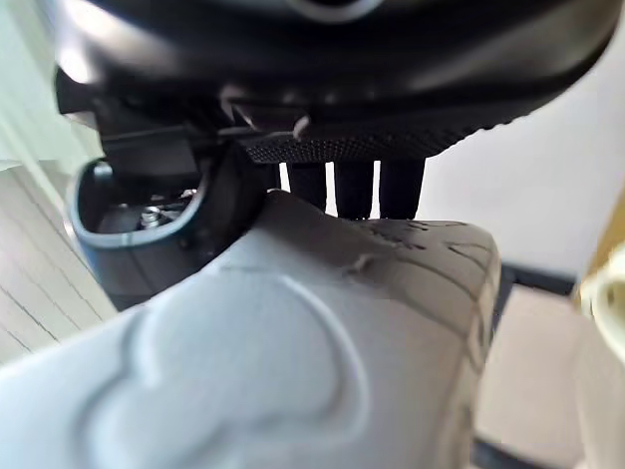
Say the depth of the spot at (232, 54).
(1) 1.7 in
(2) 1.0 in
(1) 1.7 in
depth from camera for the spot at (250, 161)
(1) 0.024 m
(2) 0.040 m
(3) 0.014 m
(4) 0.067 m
(4) 0.067 m
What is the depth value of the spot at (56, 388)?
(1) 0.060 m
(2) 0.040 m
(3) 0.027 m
(2) 0.040 m
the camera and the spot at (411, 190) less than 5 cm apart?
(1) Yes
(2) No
(2) No
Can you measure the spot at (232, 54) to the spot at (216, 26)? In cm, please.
0.4 cm
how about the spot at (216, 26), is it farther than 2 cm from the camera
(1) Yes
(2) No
(1) Yes
